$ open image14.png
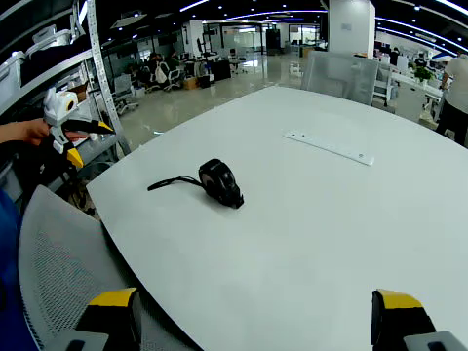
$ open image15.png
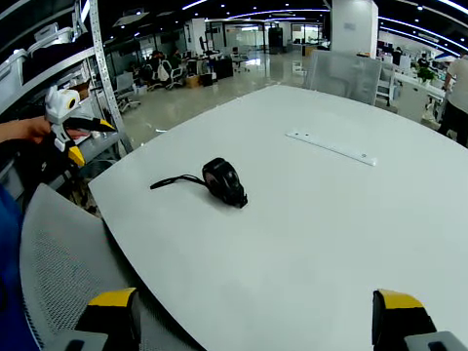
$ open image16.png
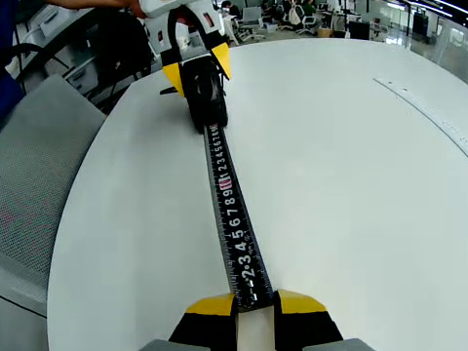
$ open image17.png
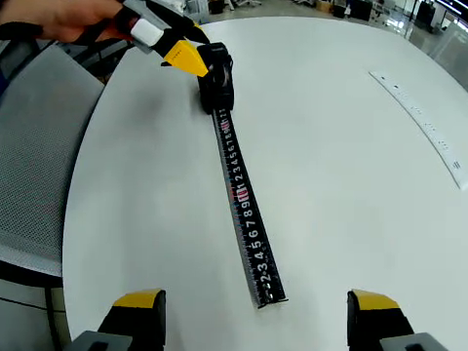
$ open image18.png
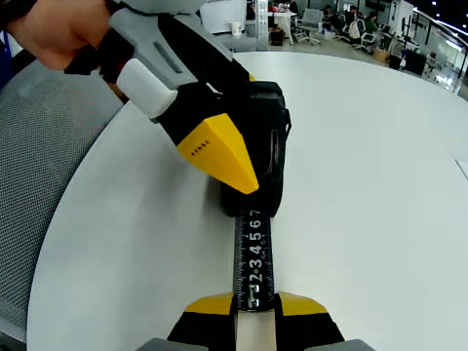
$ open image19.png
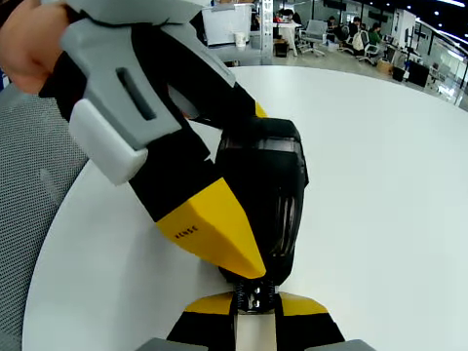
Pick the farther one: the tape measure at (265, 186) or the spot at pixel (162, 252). the spot at pixel (162, 252)
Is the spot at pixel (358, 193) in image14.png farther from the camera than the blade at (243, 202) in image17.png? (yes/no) yes
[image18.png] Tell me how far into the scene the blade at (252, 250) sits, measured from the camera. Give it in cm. approx. 12.3 centimetres
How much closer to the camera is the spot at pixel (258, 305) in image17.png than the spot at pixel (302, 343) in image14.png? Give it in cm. 5.4 centimetres
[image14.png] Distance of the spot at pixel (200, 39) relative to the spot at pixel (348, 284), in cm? approx. 667.4 centimetres
